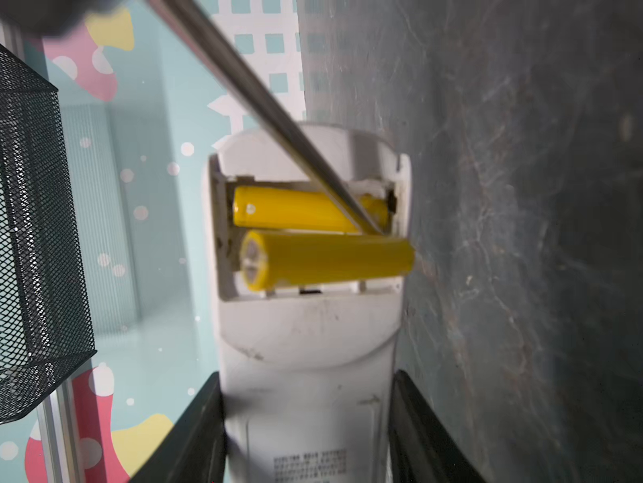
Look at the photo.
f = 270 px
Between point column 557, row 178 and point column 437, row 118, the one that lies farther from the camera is point column 437, row 118.
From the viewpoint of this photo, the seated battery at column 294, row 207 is 0.07 m away.
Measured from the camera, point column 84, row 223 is 0.41 m away.
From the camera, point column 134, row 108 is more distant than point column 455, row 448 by 0.34 m.
